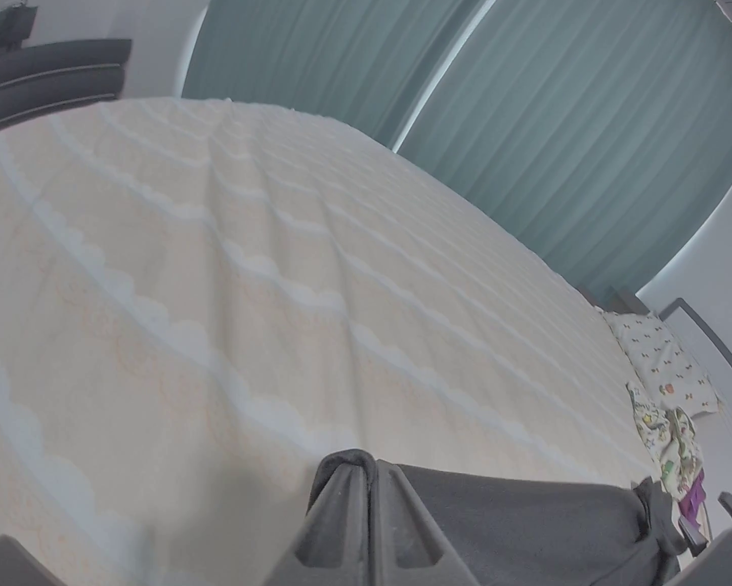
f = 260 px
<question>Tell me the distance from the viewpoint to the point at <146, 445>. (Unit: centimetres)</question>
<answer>The camera is 6.8cm from the point at <146, 445>.</answer>
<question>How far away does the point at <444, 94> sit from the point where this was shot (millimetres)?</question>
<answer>1160mm.</answer>
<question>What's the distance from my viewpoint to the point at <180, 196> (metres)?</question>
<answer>0.182m or so.</answer>
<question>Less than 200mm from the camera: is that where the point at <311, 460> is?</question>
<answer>Yep</answer>
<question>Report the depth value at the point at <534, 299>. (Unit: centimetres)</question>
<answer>Somewhere near 49.2cm.</answer>
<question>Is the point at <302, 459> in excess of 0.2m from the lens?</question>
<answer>Nope</answer>
